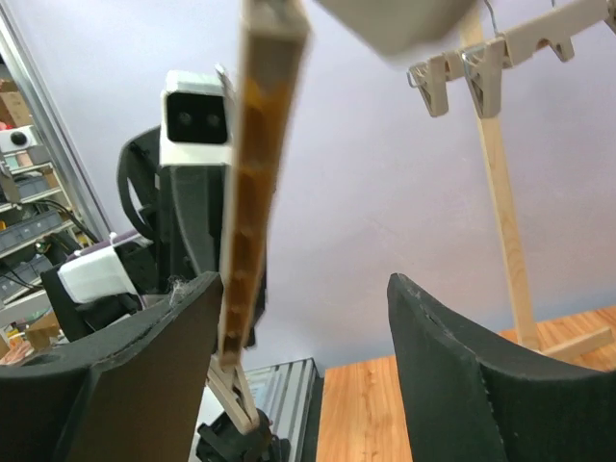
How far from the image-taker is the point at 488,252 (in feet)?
2.376

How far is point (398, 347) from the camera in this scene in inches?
5.11

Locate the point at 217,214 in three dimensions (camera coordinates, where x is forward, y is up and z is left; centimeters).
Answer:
(25.4, 1.0, 5.5)

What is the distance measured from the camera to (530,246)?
0.711 m

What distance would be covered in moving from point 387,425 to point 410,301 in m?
0.579

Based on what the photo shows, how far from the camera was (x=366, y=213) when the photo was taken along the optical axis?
728mm

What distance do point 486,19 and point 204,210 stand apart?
22.50 inches

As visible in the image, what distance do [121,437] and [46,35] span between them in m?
0.823

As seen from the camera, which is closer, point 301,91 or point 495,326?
point 301,91

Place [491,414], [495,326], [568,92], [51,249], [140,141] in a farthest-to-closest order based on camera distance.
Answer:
[51,249], [495,326], [568,92], [140,141], [491,414]

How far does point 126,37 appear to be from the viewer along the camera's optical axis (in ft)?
2.236

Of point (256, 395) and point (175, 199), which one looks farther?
point (256, 395)

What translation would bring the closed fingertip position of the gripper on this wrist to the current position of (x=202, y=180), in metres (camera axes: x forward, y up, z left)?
(0.111, 0.050, 0.065)

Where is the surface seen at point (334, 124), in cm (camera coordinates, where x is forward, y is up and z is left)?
(68.6, 17.7, -4.5)

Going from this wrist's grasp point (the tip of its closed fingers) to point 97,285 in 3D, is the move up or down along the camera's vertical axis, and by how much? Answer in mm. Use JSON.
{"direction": "down", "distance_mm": 48}

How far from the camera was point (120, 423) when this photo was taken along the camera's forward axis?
76mm

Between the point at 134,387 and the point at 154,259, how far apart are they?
30.4 cm

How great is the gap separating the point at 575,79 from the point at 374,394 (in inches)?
23.39

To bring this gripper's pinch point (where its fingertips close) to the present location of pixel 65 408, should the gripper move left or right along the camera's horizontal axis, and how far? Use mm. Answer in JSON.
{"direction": "left", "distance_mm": 34}

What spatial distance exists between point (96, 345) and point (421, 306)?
7.5 centimetres

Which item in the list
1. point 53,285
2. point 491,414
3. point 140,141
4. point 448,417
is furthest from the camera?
point 53,285

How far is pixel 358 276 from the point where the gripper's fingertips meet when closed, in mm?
632

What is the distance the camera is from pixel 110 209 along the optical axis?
0.785 meters

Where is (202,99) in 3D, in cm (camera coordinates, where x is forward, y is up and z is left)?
(26.3, 8.3, 6.6)

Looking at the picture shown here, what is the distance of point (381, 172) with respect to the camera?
0.702m

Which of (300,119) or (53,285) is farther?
(300,119)

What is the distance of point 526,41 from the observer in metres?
0.349
